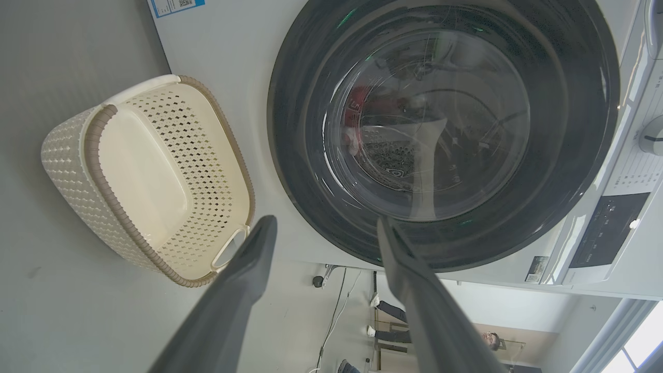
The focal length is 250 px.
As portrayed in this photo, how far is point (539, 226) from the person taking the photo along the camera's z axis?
1.083ft
